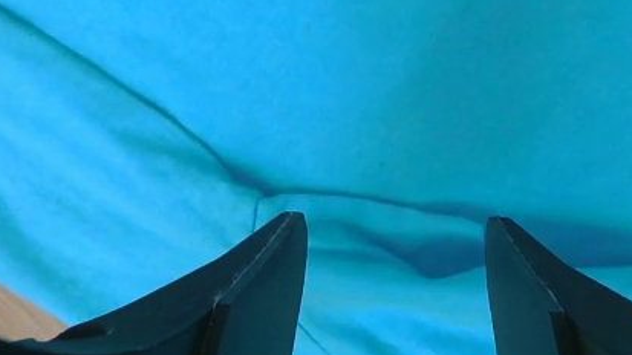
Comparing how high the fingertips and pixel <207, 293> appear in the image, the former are higher.
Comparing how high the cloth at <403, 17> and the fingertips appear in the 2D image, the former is higher.
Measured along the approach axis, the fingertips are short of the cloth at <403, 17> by 79 millimeters.
